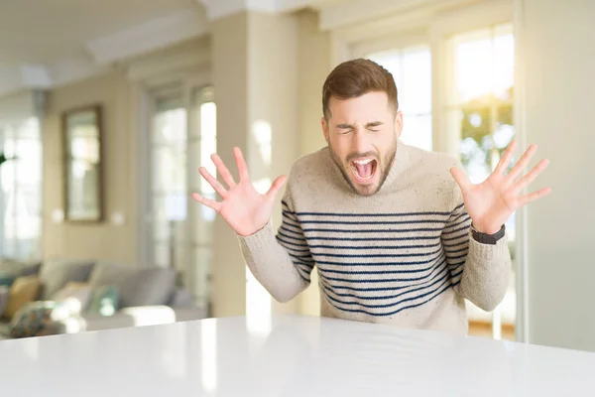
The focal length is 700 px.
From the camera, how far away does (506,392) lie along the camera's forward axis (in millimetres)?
994

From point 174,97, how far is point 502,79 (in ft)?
9.91

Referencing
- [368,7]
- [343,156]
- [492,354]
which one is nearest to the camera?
[492,354]

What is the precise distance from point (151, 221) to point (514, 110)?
11.8 feet

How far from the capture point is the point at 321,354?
4.12 ft

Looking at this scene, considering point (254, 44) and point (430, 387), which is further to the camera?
point (254, 44)

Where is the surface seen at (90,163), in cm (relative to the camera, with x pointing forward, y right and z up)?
(657, -195, 33)

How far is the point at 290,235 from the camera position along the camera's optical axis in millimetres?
1872

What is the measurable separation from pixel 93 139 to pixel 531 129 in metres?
4.49

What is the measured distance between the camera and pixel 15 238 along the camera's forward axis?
7453mm

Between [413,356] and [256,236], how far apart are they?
590mm

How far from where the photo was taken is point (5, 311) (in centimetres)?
557

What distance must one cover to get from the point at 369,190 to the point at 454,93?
220 centimetres

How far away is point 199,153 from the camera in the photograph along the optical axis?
541cm

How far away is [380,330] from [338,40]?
119 inches

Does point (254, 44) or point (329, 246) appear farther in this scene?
point (254, 44)

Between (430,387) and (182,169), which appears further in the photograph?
(182,169)

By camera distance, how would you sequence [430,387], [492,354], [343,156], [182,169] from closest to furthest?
1. [430,387]
2. [492,354]
3. [343,156]
4. [182,169]

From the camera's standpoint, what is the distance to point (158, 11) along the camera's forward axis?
5.12m

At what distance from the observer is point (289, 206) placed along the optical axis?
1.88m

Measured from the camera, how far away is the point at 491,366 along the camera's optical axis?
45.1 inches

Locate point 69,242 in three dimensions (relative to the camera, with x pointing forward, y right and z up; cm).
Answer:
(685, -224, -43)

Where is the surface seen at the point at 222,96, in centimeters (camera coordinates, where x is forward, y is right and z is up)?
(450, -48, 66)
